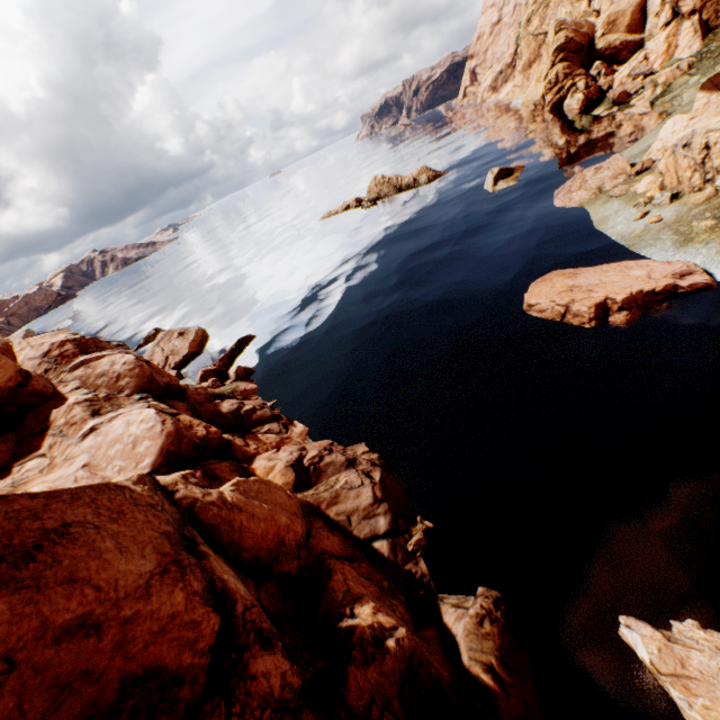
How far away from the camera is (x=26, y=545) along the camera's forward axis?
346 cm

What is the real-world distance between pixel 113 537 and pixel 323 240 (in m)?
37.8

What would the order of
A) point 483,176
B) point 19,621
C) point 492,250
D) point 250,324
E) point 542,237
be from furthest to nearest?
point 483,176 > point 250,324 > point 492,250 > point 542,237 > point 19,621

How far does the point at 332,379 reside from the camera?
51.9 ft

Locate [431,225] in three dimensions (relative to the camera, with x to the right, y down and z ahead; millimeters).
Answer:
(5494, -10340, 27688)

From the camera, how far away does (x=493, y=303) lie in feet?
50.7

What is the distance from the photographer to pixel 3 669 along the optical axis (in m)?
2.83

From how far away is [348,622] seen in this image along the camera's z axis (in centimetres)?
519

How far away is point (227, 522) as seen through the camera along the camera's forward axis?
5793 millimetres

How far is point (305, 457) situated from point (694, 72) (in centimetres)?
4226

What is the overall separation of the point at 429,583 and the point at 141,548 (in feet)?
19.8

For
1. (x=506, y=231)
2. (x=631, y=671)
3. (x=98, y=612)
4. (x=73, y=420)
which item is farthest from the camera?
(x=506, y=231)

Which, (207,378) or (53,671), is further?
(207,378)

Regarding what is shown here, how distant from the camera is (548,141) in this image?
33.8 metres

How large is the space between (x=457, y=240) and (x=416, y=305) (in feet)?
25.7

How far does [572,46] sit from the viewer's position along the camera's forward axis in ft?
118

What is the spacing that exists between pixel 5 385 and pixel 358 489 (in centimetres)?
1080

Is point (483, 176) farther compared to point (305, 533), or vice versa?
point (483, 176)

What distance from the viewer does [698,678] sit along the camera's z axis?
509 centimetres

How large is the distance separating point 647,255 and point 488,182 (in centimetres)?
1846

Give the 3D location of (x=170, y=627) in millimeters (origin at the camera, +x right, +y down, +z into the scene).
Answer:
(-1863, 2625, 3537)

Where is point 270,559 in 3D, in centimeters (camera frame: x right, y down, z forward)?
(-155, 345, 623)

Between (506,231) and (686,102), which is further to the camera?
(686,102)
